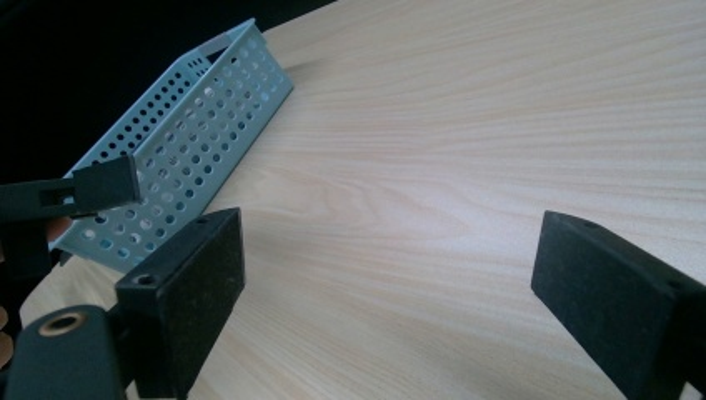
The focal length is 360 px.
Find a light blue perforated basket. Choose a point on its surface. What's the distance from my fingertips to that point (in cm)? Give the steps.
Where the fingertips would meet: at (381, 221), depth ≈ 11.2 cm
Light blue perforated basket: at (187, 130), depth ≈ 34.2 cm
Ahead = object depth - fingertip depth = 34.2 - 11.2 = 23.0 cm
Right of the fingertips ≈ -16.5 cm
Down from the fingertips ≈ -7.2 cm
Distance = √(ahead² + right² + down²) = √(23.0² + (-16.5)² + (-7.2)²) = 29.2 cm
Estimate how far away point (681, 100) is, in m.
0.16
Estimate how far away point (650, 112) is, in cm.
16.5
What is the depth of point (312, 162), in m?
0.31
